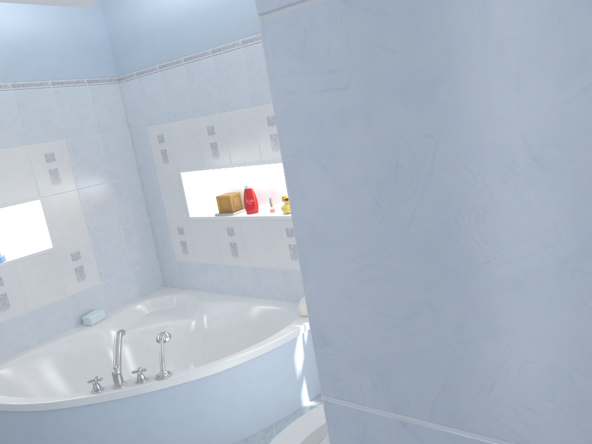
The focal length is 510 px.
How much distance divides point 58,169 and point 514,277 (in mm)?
3459

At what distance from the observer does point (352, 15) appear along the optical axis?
0.36m

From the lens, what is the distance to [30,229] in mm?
3381

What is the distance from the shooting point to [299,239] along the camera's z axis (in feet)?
1.44

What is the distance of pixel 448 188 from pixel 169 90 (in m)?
3.29

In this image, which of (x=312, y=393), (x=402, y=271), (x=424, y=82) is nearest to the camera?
(x=424, y=82)

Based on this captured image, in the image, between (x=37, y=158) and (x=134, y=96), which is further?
(x=134, y=96)

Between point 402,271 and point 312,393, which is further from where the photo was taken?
point 312,393

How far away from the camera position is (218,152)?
129 inches

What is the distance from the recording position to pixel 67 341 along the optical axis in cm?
326

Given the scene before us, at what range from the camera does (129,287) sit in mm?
3752

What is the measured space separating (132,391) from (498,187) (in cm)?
246

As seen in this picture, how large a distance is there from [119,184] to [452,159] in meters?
3.62

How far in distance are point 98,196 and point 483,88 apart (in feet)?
11.7

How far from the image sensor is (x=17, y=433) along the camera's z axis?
255 cm

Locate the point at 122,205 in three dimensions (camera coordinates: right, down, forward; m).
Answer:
(-1.25, -0.12, 3.70)

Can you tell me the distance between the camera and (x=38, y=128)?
3.23m

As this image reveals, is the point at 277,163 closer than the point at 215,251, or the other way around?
the point at 277,163

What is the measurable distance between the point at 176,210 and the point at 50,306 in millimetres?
1025

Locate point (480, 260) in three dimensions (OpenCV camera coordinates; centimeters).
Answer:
(13, 3, 35)

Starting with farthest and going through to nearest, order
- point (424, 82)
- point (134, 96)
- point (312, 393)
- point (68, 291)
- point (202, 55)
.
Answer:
point (134, 96) > point (68, 291) > point (202, 55) > point (312, 393) > point (424, 82)

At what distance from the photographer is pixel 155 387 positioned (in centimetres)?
247

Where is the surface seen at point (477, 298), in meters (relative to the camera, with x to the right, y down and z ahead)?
(0.13, 0.05, 0.36)
